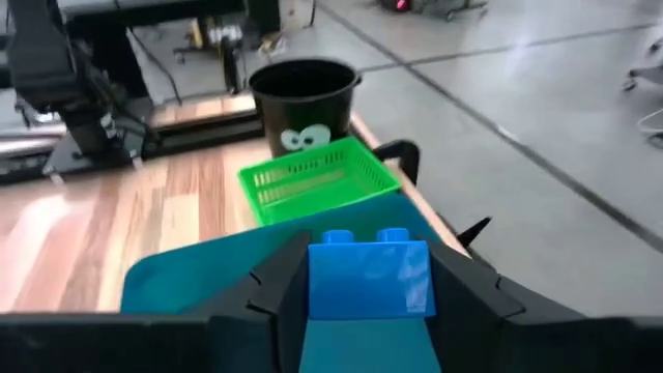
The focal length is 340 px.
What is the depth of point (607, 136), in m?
2.066
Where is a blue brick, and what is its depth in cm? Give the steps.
Location: (369, 276)
Edge pixels: (309, 276), (429, 272)
Apparent size = sqrt((429 - 309)^2 + (276 - 272)^2) = 120 px
True size ≈ 3.1 cm
Distance from the camera = focal length * true size / apparent size = 340 * 3.1 / 120 = 8.8 cm
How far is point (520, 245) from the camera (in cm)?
144.0
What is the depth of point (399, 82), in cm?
277.9
